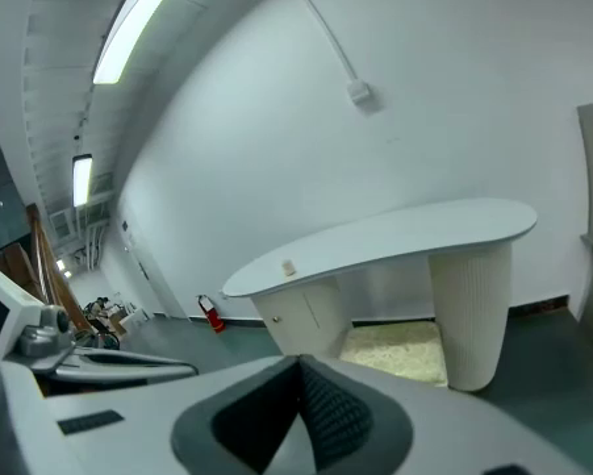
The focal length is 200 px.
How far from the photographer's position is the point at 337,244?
75.4 centimetres

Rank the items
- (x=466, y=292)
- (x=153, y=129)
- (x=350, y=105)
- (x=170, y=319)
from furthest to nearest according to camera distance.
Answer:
1. (x=170, y=319)
2. (x=153, y=129)
3. (x=350, y=105)
4. (x=466, y=292)

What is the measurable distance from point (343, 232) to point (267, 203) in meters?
0.549

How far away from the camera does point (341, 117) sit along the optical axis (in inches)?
33.72

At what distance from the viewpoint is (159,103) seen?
4.487 ft

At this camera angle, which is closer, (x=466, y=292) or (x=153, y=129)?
(x=466, y=292)

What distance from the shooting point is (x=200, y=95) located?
3.804ft

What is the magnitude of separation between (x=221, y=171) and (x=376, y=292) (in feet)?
4.186

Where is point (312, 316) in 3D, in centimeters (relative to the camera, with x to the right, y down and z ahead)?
(6.1, 30.6, 73.0)

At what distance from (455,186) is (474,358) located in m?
0.704

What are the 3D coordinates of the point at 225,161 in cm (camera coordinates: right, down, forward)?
(-47.2, -51.3, 125.6)

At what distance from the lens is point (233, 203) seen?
1.351 meters

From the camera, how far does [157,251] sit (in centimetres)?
230.1

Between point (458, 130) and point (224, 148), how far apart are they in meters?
1.284

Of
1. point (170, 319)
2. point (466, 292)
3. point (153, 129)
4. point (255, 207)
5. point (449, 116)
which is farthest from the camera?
point (170, 319)

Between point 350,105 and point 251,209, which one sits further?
point 251,209

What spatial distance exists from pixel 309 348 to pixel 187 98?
5.860ft

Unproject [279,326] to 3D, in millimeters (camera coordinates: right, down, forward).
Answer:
(-70, 359, 748)

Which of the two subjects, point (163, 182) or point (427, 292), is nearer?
point (427, 292)

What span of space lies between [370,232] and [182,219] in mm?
1691

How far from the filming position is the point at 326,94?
84.3cm

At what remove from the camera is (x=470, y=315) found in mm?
469

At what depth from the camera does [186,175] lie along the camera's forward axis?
149.2cm
